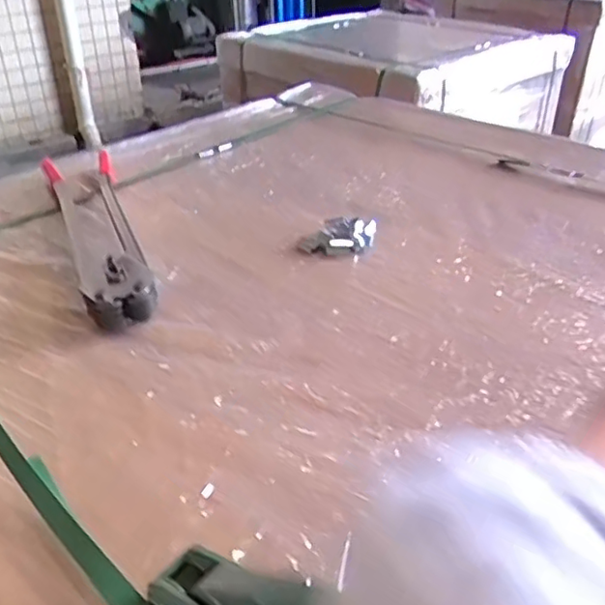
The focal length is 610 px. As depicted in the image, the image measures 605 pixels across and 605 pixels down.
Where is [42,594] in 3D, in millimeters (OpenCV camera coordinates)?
(-167, 188, 390)

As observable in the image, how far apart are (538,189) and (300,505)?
2.151ft

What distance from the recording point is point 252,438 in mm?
505

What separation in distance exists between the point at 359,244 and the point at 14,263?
43.7 centimetres

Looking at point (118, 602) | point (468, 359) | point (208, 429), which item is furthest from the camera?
point (468, 359)

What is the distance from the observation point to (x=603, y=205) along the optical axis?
0.854 meters

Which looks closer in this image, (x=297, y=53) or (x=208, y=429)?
(x=208, y=429)

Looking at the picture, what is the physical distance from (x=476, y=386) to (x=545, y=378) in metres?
0.066

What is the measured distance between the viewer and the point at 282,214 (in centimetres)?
90.1

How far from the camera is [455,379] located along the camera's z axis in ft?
1.846

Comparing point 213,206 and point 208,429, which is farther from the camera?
point 213,206

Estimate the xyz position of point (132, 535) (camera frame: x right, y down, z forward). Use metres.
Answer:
(-0.120, 0.165, 0.429)

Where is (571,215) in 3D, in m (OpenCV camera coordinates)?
(0.370, -0.120, 0.834)

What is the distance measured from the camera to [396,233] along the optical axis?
824 mm

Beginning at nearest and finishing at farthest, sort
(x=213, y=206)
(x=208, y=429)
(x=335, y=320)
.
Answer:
1. (x=208, y=429)
2. (x=335, y=320)
3. (x=213, y=206)

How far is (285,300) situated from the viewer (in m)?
0.692

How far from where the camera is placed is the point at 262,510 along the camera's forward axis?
1.465 ft

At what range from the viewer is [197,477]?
0.472 metres

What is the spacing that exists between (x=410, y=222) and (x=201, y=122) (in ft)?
1.781

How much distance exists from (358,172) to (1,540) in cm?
77.8

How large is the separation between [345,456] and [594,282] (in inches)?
15.31

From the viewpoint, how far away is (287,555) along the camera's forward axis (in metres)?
0.411
